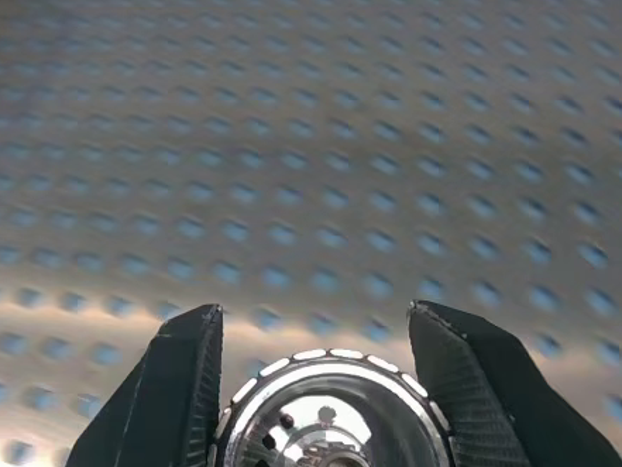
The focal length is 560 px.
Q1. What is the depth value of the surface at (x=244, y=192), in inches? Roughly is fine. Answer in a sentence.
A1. The surface at (x=244, y=192) sits 8 inches from the camera.

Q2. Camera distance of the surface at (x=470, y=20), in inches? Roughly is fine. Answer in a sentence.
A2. The distance between the lens and the surface at (x=470, y=20) is 10 inches.

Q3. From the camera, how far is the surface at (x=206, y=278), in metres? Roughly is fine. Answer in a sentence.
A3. The distance between the lens and the surface at (x=206, y=278) is 0.18 metres.

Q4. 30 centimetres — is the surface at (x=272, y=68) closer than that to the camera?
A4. yep

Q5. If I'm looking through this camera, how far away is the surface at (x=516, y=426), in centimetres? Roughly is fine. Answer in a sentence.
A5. The distance between the lens and the surface at (x=516, y=426) is 7 centimetres.

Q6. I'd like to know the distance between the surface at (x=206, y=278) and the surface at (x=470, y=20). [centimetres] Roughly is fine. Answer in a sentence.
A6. The surface at (x=206, y=278) and the surface at (x=470, y=20) sit about 16 centimetres from each other.

